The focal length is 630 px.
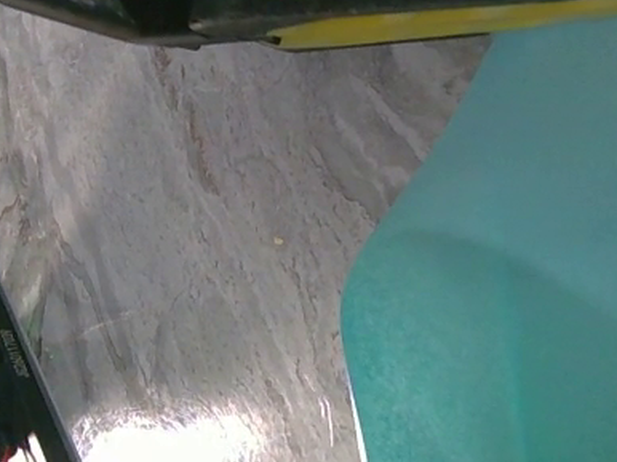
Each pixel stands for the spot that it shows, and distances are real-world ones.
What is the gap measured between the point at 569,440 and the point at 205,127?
142 millimetres

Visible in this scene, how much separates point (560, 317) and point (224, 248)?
0.369ft

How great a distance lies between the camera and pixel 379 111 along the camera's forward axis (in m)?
0.137

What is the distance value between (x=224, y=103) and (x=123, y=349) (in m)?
0.117

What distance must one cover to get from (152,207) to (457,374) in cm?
14.5

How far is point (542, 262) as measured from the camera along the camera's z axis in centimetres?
10.4

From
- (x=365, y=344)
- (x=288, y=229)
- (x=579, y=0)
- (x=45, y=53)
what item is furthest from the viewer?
(x=45, y=53)

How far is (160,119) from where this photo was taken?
22.6cm

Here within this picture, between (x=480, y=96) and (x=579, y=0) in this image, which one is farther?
(x=480, y=96)

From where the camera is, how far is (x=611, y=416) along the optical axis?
93 millimetres

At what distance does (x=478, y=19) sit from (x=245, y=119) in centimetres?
11.8

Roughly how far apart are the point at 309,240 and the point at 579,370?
0.251 ft

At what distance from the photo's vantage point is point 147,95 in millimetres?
234

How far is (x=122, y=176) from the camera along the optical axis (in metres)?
0.253

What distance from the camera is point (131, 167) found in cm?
24.5

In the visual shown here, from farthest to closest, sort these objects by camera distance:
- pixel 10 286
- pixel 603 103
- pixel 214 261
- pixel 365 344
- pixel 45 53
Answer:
1. pixel 10 286
2. pixel 45 53
3. pixel 214 261
4. pixel 365 344
5. pixel 603 103

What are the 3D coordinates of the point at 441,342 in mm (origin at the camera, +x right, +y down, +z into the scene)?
(27, 22, 122)

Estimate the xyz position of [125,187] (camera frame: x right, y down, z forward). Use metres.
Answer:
(-0.069, -0.016, 0.251)

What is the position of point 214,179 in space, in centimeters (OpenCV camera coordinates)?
(-2.8, -1.5, 19.5)

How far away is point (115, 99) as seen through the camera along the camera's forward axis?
0.844 ft

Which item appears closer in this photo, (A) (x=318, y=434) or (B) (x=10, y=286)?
(A) (x=318, y=434)

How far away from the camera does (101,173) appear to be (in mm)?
271

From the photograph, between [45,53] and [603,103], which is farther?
[45,53]
